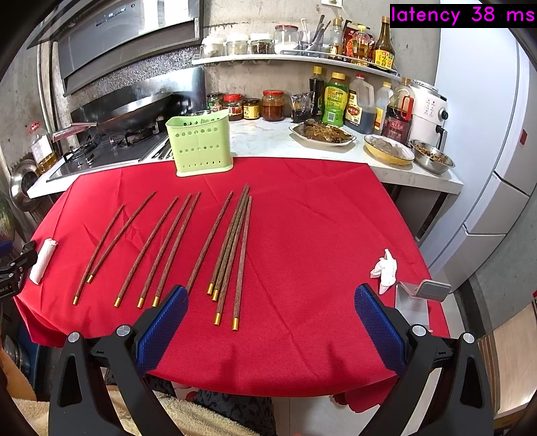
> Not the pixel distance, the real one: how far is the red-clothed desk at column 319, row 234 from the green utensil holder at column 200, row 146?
In the real scene, the red-clothed desk at column 319, row 234 and the green utensil holder at column 200, row 146 are separated by 32.1 centimetres, point to point.
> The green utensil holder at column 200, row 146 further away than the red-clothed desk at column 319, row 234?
yes
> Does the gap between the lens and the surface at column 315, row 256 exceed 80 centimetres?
no
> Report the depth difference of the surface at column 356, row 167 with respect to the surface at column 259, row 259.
The surface at column 356, row 167 is more remote from the camera than the surface at column 259, row 259 by 20.4 centimetres.
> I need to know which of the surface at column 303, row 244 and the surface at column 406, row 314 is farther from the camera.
Comparing the surface at column 406, row 314 and the surface at column 303, row 244, the more distant object is the surface at column 303, row 244.
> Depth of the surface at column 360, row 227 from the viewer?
Measured from the camera, the surface at column 360, row 227 is 35.7 centimetres away.
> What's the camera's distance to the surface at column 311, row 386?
From the lens, the surface at column 311, row 386 is about 18.4 centimetres away.
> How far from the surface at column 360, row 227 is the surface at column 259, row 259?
The direct distance between the surface at column 259, row 259 and the surface at column 360, row 227 works out to 19.5 centimetres.
